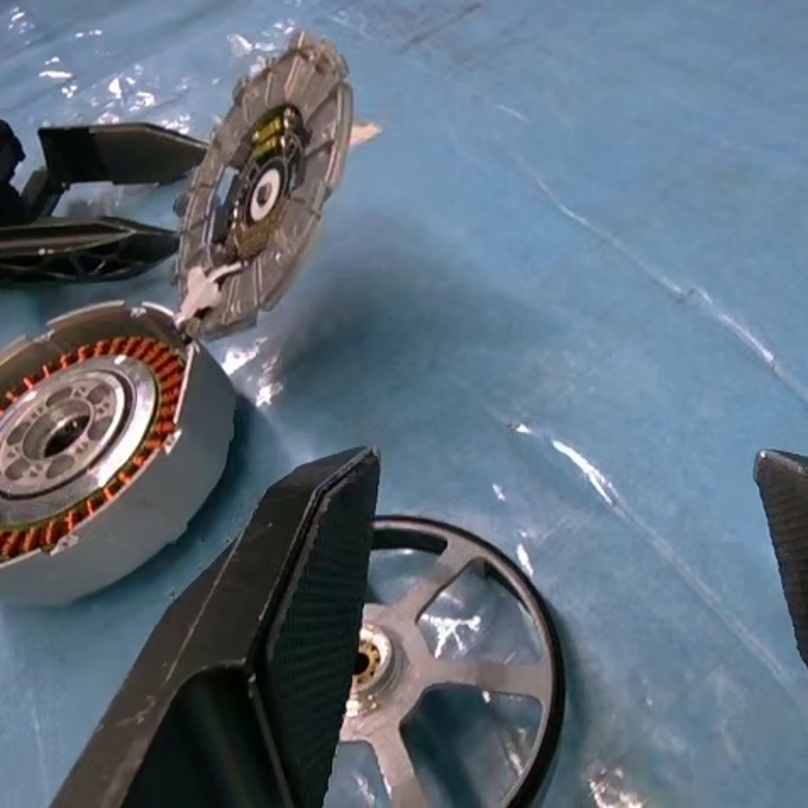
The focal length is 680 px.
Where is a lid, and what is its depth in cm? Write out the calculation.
Location: (268, 173)
Edge pixels: (200, 335), (322, 42)
Span in pixels = √((322 − 200)² + (335 − 42)²) = 317 px
True span ≈ 9.0 cm
Distance = focal length × true span / span in pixels = 680 × 9.0 / 317 = 19.3 cm
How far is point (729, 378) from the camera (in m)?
0.19
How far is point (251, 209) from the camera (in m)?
0.20
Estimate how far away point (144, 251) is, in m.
0.28
